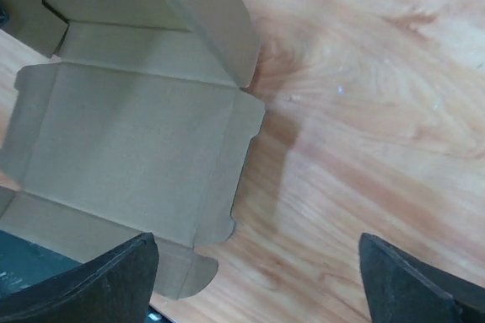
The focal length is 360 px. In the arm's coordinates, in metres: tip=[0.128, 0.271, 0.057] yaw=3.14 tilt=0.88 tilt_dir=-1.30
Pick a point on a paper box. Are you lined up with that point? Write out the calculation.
Paper box: at (137, 121)
Where the gripper would land if it went straight down: (276, 230)
Gap right in the image: about -0.068 m
Gap up in the image: about 0.059 m
Image right, in the arm's axes = (cos(yaw), sin(yaw)) = (cos(3.14), sin(3.14)) = (-1.000, 0.002)
Image up, in the arm's axes = (-sin(yaw), cos(yaw)) = (-0.002, -1.000)
Move = gap right * image right + gap up * image up = -0.068 * (-1.000, 0.002) + 0.059 * (-0.002, -1.000) = (0.068, -0.059) m
Goal = tip + move = (0.128, 0.271) + (0.068, -0.059) = (0.196, 0.212) m
Length of the move = sqrt(0.068^2 + (-0.059)^2) = 0.090 m
Lined up (within 0.02 m)? 0.090 >= 0.02, so no
